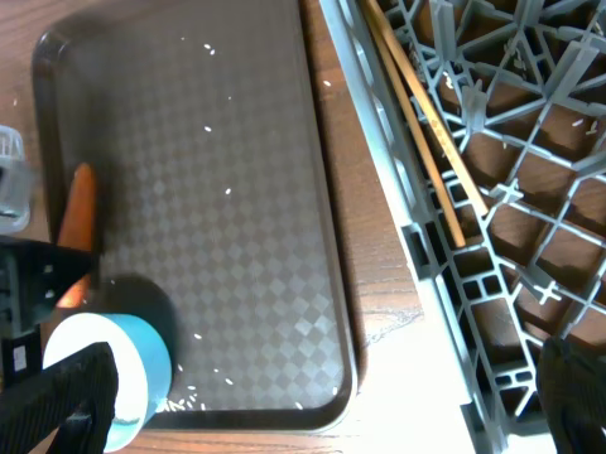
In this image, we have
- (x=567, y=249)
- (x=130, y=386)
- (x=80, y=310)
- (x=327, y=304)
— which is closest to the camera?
(x=567, y=249)

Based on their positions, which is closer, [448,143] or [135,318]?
[448,143]

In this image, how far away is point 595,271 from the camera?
248 millimetres

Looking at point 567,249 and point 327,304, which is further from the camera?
point 327,304

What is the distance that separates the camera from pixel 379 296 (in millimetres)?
316

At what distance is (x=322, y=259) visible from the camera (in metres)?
0.330

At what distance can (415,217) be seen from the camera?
0.220 metres

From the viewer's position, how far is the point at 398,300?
31.0cm

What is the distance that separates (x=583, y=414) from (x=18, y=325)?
1.160 ft

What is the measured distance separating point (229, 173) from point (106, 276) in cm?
17.2

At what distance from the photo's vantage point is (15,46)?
1.542 ft

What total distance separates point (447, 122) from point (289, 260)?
0.533 ft

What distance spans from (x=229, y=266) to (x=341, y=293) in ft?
0.345

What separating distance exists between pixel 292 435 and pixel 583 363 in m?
0.319

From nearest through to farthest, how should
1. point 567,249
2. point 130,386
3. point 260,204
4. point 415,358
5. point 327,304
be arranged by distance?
1. point 567,249
2. point 415,358
3. point 327,304
4. point 260,204
5. point 130,386

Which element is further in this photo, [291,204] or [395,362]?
[291,204]

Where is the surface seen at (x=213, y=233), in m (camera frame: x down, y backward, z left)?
(0.006, -0.370, 0.078)

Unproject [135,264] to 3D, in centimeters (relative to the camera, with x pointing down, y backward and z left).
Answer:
(3.6, -40.5, 16.0)

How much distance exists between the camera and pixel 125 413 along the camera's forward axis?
390 millimetres

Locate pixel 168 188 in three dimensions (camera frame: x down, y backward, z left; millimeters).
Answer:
(-36, -389, 124)

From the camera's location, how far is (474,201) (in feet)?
0.868

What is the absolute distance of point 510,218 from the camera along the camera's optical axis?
10.91 inches

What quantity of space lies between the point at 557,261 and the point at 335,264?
0.519 ft
